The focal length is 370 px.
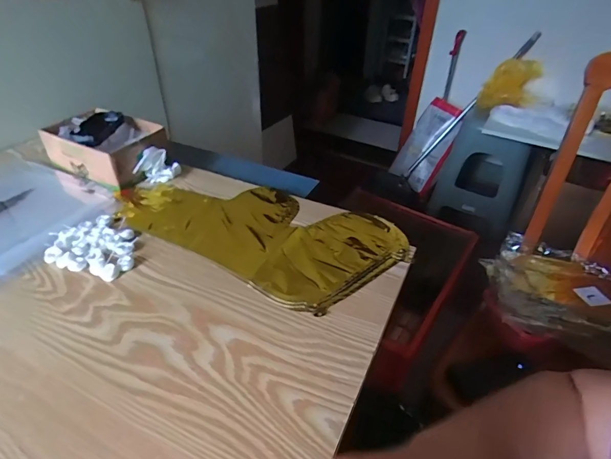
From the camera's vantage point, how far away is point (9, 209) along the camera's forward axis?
1.915 feet

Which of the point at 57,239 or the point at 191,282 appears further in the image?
the point at 57,239

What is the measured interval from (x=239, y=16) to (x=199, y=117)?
545mm

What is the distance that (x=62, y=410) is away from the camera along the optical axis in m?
0.341

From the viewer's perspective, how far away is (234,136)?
1.833 m

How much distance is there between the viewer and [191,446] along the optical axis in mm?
317

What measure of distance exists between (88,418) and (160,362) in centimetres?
7.4

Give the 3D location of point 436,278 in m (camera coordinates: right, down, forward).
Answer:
(0.339, 0.128, 0.960)

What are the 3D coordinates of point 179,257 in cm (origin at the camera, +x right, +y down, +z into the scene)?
(-17.2, 3.8, 50.7)

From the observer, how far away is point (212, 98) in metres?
1.757

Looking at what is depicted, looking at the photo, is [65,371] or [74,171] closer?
[65,371]

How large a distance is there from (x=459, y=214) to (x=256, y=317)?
1865 mm

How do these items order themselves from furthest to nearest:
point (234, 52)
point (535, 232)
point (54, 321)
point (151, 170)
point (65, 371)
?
point (234, 52) > point (535, 232) > point (151, 170) > point (54, 321) > point (65, 371)

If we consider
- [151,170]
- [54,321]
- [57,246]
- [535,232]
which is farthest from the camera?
[535,232]

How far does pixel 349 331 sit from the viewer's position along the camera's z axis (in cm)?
41.5

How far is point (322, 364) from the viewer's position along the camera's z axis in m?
0.381

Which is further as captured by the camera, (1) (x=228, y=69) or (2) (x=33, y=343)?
(1) (x=228, y=69)

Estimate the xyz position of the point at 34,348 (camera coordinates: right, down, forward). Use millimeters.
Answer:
(-286, 125, 392)

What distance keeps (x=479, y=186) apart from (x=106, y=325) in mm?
2368

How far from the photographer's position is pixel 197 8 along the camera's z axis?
62.88 inches

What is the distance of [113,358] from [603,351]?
0.829 metres

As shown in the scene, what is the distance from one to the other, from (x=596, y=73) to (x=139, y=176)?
0.986 m

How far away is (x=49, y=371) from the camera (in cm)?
37.1
